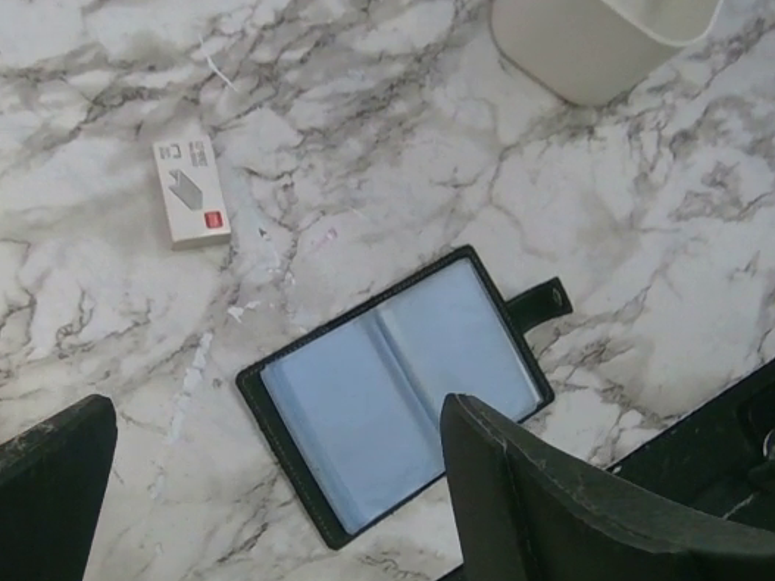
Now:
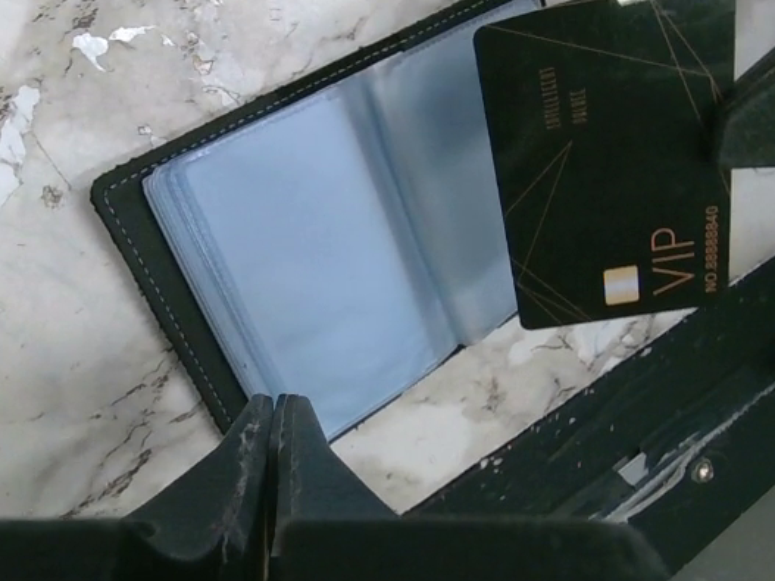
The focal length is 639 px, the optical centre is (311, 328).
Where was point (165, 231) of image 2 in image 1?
[272, 396]
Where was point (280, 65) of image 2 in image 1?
[329, 310]
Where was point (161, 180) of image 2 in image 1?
[269, 371]
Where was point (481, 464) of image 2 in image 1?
hidden
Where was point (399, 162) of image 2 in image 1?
[400, 353]
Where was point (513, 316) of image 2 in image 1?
hidden
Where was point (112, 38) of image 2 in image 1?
[245, 307]
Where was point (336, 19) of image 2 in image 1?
[357, 284]
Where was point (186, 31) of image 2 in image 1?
[280, 300]
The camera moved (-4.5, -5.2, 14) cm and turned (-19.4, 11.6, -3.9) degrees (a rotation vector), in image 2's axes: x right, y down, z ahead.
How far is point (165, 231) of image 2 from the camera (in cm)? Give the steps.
Same point in image 1: (272, 396)
Lens distortion: small
With the camera's turn undone = (272, 396) rotated by (19.4, -11.6, 3.9) degrees = (138, 167)
Disparity in y = 167 − 231 = -64 px
Pixels from centre = 167 − 328 = -161 px
Depth = (focal length × move down − pixels from centre × move ahead) ÷ disparity = (639 × (-5.2) − (-161) × 14) ÷ (-64) = (-3322.8 − (-2254)) ÷ (-64) = -1068.8 ÷ (-64) = 16.7 cm
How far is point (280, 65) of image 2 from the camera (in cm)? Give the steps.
Same point in image 1: (329, 310)
Lens distortion: small
With the camera's turn undone = (329, 310) rotated by (19.4, -11.6, 3.9) degrees = (203, 77)
Disparity in x = 203 − 280 = -77 px
Pixels from centre = 203 − 311 = -108 px
Depth = (focal length × move right − pixels from centre × move ahead) ÷ disparity = (639 × (-4.5) − (-108) × 14) ÷ (-77) = (-2875.5 − (-1512)) ÷ (-77) = -1363.5 ÷ (-77) = 17.7 cm
